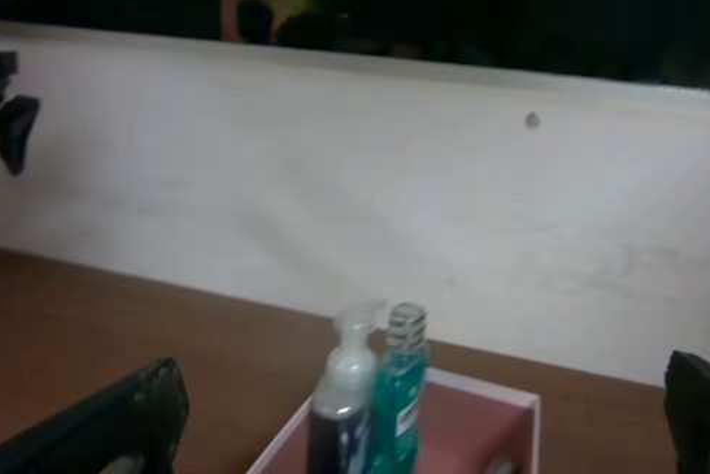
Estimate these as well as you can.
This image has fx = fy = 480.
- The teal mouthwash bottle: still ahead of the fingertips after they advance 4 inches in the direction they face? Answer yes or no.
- yes
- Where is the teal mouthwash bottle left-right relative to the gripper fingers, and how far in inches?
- It comes to 0.4 inches left.
